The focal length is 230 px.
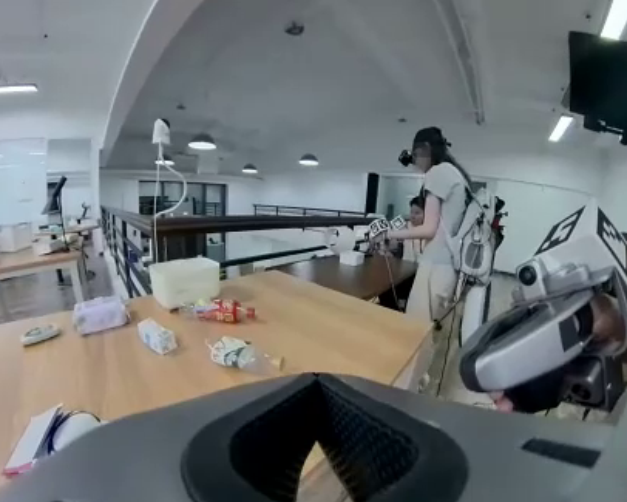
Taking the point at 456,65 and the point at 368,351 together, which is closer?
the point at 368,351

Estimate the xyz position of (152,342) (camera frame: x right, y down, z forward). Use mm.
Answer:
(-365, 204, 443)

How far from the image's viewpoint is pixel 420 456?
0.05 metres

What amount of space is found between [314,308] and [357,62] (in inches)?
147.64

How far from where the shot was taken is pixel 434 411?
2.44 inches

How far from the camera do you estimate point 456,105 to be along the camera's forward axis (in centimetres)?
372.4

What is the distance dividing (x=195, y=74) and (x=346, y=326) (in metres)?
4.32

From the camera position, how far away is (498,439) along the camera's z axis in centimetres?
4.1

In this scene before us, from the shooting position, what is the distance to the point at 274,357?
0.44m

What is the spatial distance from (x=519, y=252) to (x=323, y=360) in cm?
535.4

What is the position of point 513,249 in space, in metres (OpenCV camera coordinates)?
(4.083, -0.062, 3.908)

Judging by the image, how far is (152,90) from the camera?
3159 millimetres

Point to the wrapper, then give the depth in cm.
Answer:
[233,352], 43.2 cm

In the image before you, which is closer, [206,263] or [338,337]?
[338,337]

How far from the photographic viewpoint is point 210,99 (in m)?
3.81

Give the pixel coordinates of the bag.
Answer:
(48, 431)

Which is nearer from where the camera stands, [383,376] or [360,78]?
[383,376]

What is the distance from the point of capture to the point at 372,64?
2.93 metres

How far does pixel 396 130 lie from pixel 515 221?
321.2 centimetres
